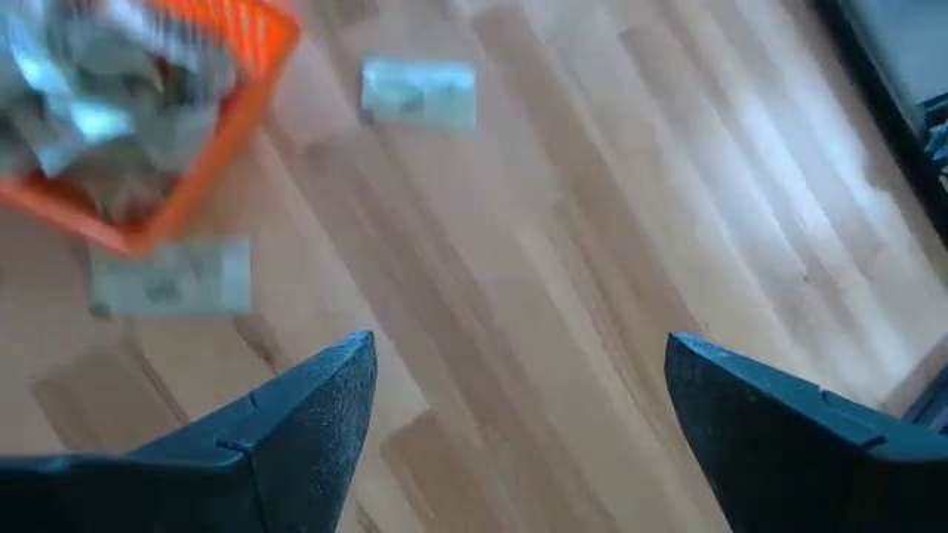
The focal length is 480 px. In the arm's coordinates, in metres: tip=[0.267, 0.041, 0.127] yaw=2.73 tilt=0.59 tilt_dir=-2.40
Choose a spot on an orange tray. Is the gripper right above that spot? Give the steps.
Orange tray: pixel (258, 30)
Going straight down, the gripper lands at: (428, 351)
Error right in the image ≈ -0.083 m
Error up in the image ≈ 0.134 m
Image right, in the arm's axes = (cos(yaw), sin(yaw)) = (cos(2.73), sin(2.73)) = (-0.916, 0.400)
Image up, in the arm's axes = (-sin(yaw), cos(yaw)) = (-0.400, -0.916)
Move = error right · image right + error up · image up = -0.083 · (-0.916, 0.400) + 0.134 · (-0.400, -0.916) = (0.022, -0.156) m
New position = tip + move = (0.267, 0.041) + (0.022, -0.156) = (0.289, -0.115) m
Length of the move = √(0.022² + (-0.156)²) = 0.158 m
Lined up (within 0.02 m)? 0.158 ≥ 0.02, so no
